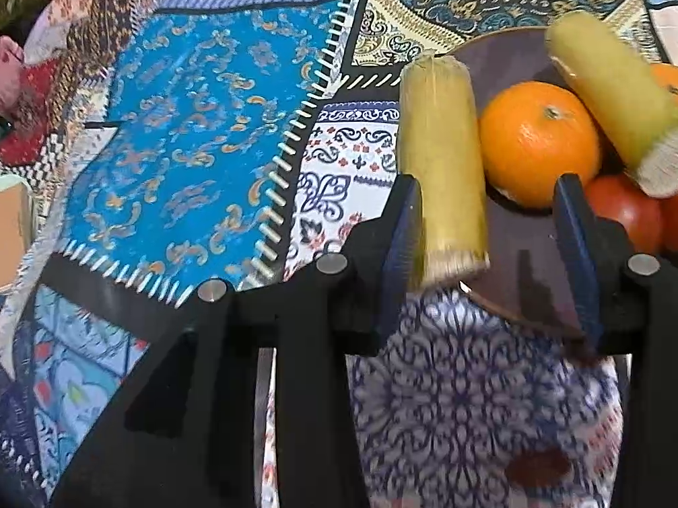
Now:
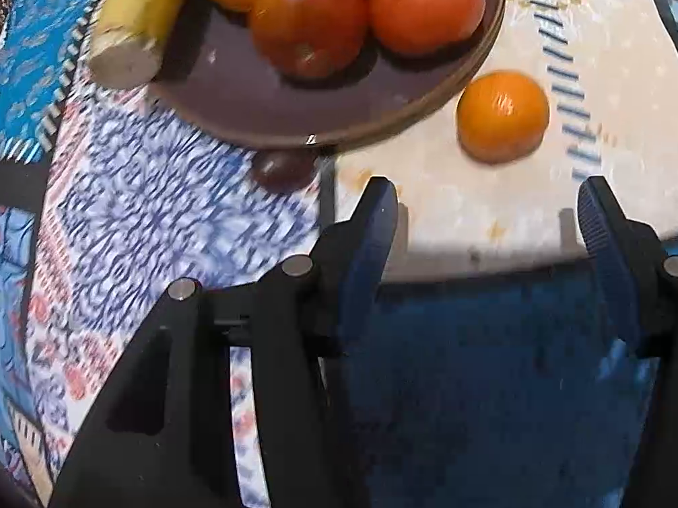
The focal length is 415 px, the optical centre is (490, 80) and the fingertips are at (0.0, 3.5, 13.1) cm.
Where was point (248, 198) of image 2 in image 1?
[562, 374]
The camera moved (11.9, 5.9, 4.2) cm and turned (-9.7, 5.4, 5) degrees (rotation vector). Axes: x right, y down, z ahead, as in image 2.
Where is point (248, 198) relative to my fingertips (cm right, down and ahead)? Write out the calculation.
In image 1: (562, 374)
Lens distortion: too large to triangulate
Estimated depth ≈ 13.3 cm
Right of the camera ≈ -9.1 cm
Down from the camera ≈ 4.4 cm
Offset = (right, down, depth) − fingertips = (-9.1, 4.4, 13.3) − (0.0, 3.5, 13.1) = (-9.1, 0.9, 0.2) cm
Between the fingers? no
